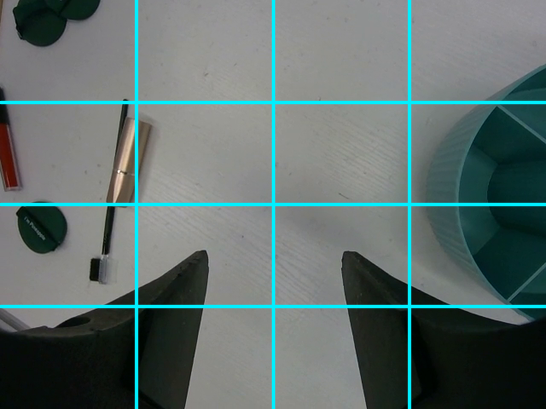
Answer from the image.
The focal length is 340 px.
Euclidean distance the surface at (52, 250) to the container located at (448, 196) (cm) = 34.4
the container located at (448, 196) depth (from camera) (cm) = 18.2
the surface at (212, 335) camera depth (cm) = 30.2
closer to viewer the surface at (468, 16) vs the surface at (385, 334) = surface at (385, 334)
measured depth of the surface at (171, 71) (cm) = 29.5
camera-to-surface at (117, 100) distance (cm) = 30.6
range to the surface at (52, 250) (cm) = 32.1
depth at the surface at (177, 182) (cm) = 30.0
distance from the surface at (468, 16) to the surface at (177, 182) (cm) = 27.0
